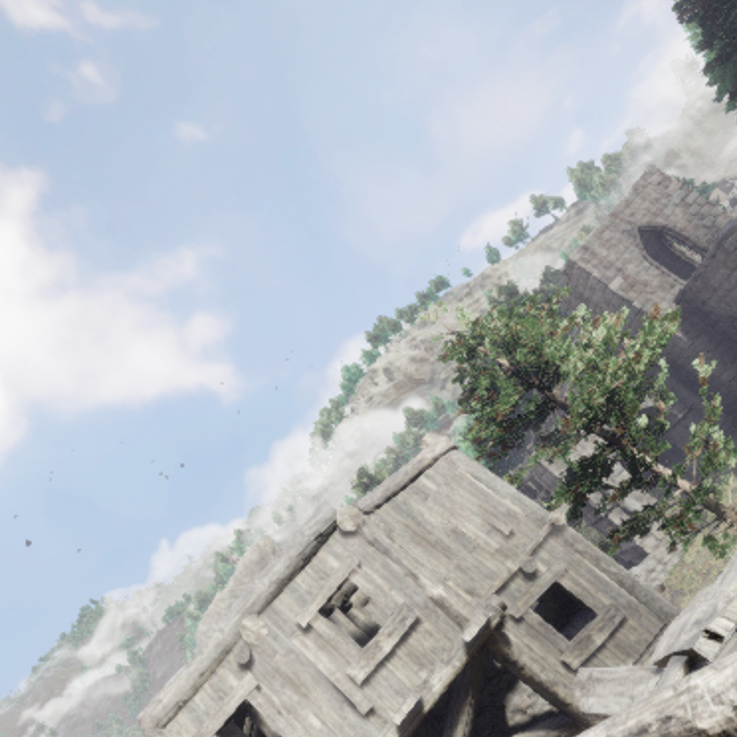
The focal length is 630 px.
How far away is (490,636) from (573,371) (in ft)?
25.6

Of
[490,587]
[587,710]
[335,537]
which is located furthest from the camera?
[490,587]

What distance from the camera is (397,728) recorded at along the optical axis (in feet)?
29.2

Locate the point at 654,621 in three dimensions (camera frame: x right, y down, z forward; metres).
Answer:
(5.24, 4.62, 10.94)

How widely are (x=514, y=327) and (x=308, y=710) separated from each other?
9.35 m

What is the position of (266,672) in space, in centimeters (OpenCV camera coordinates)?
(-155, 473, 964)

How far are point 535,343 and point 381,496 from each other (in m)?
5.36

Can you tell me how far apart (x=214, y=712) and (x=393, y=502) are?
489 cm

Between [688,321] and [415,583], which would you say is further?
[688,321]

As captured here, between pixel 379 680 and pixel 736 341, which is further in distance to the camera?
pixel 736 341

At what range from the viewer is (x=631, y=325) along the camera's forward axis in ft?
89.7

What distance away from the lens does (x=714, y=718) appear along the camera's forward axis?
2513 millimetres

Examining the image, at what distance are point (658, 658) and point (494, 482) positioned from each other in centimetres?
707

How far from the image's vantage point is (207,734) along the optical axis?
944 cm

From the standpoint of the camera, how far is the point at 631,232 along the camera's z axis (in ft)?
88.6

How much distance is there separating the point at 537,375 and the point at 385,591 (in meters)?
7.91

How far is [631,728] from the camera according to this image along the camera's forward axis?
2.96 m

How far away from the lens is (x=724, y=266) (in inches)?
866

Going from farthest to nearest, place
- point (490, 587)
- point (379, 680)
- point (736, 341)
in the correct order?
point (736, 341) → point (490, 587) → point (379, 680)

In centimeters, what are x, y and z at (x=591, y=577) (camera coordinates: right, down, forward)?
(419, 393, 1135)

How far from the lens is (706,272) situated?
22.9 metres

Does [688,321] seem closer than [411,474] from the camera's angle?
No

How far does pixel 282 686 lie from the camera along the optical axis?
9525mm
